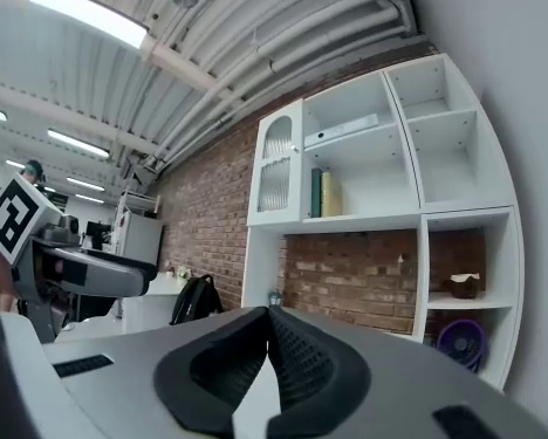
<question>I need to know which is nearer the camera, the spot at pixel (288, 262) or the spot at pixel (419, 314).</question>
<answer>The spot at pixel (419, 314)</answer>
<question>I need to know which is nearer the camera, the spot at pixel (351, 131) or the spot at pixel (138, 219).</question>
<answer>The spot at pixel (351, 131)</answer>
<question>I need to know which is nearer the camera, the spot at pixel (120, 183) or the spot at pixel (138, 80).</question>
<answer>The spot at pixel (138, 80)</answer>
